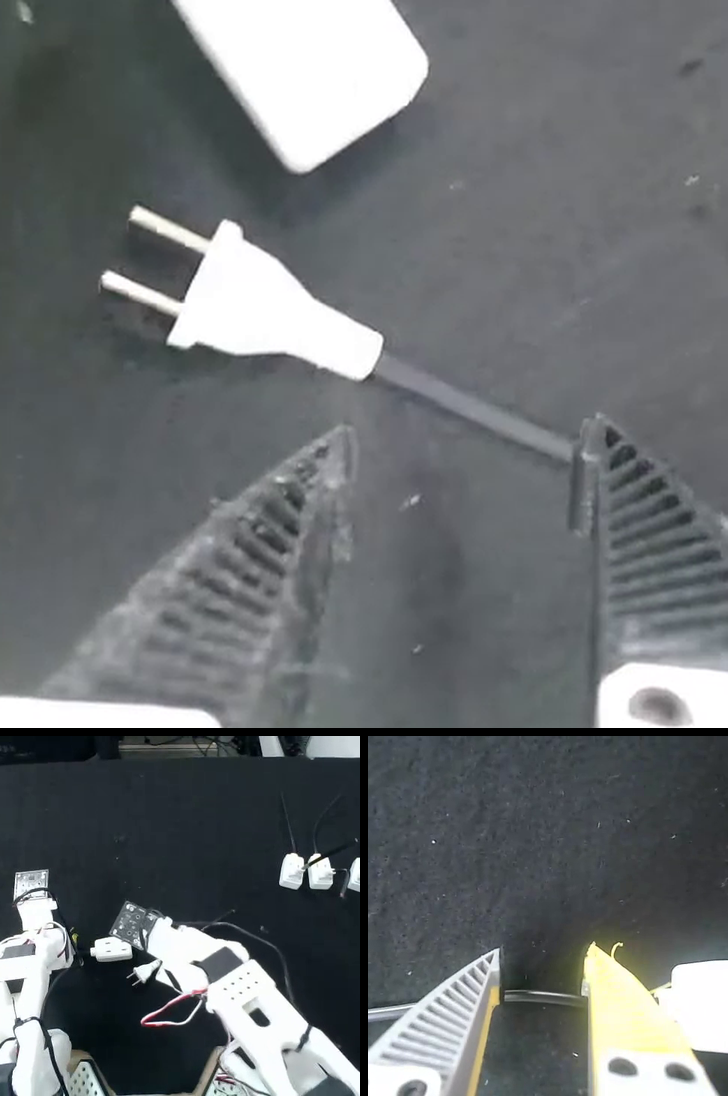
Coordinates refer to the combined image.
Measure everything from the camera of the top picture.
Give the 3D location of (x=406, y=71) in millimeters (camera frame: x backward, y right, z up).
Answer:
(-140, 7, 52)

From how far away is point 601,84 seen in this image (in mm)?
166

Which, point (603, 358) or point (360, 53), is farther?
point (603, 358)

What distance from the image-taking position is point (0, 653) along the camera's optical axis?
15.9cm

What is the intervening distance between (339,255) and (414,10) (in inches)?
2.02

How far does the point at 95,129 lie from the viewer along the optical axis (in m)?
0.153

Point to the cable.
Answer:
(474,409)

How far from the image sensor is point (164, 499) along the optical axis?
6.34 inches

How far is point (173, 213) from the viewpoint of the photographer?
6.15 inches

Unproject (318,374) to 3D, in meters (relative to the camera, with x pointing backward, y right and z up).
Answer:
(-0.163, -0.009, -0.002)

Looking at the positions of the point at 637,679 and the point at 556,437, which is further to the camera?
the point at 556,437

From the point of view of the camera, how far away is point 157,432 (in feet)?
0.524

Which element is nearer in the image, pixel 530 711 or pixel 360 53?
pixel 360 53

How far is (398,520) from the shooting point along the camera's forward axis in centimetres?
16.9

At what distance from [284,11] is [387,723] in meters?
0.142

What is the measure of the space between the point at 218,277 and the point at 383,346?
3.5cm

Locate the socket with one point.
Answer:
[290,34]

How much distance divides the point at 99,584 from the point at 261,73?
101mm

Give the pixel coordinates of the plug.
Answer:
(255, 298)

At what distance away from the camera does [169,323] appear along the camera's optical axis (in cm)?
15.8
